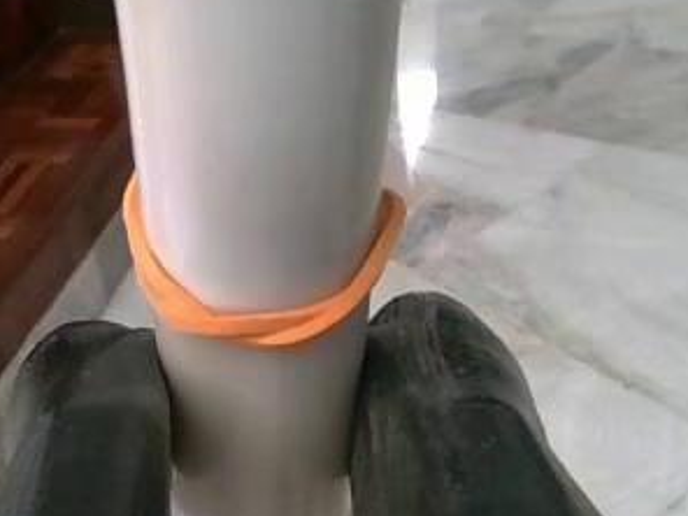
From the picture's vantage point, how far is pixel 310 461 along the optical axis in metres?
0.092

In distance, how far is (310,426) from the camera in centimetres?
8.8

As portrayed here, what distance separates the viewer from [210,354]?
8.5 centimetres

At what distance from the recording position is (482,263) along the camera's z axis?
1.328 metres

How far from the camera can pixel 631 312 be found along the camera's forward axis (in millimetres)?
1230

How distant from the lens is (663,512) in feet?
3.259

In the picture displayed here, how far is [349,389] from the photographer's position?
8.8 centimetres
